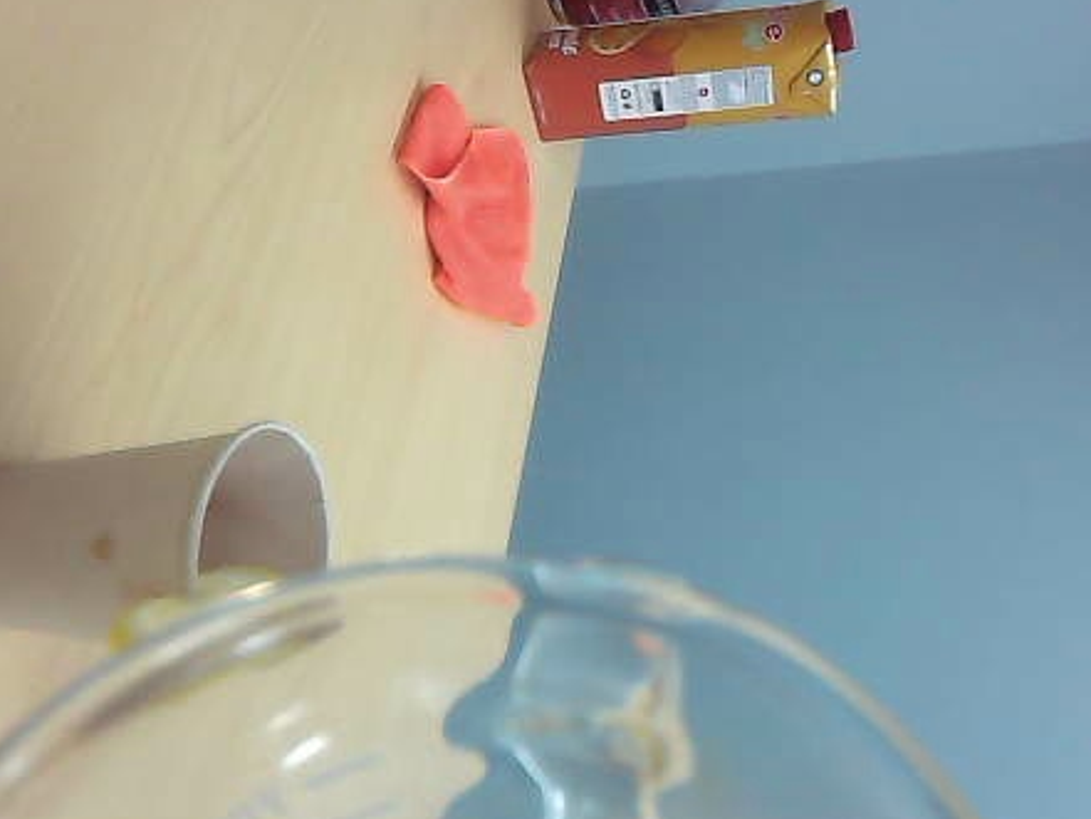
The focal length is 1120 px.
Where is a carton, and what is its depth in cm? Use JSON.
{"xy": [686, 70], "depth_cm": 83.5}
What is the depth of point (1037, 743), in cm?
159.0
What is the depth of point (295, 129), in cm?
54.0
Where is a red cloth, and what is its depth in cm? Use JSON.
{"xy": [471, 201], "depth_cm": 69.0}
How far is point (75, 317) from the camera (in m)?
0.39
